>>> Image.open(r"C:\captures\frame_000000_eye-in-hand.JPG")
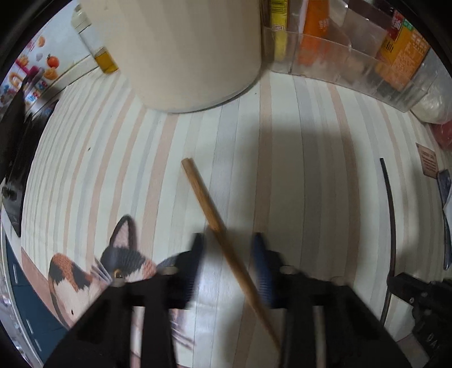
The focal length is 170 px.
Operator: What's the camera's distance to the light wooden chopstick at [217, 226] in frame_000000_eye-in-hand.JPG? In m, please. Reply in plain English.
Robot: It's 0.149 metres away.
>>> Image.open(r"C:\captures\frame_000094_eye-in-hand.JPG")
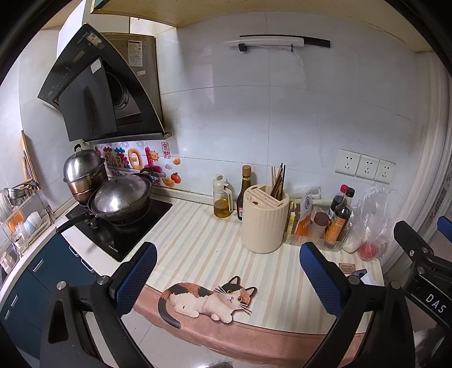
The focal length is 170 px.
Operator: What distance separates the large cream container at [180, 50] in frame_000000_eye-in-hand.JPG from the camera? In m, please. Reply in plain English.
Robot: Close to 0.101 metres.
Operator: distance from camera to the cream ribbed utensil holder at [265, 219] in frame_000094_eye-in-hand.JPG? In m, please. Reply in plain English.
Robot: It's about 0.488 metres away.
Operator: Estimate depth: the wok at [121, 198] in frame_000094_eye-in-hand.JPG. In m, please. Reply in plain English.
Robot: Roughly 0.614 metres.
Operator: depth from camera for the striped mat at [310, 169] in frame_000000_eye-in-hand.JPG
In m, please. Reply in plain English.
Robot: Estimated at 0.152 metres.
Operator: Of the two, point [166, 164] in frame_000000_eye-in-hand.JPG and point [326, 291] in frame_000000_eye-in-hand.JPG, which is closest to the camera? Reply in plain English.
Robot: point [326, 291] in frame_000000_eye-in-hand.JPG
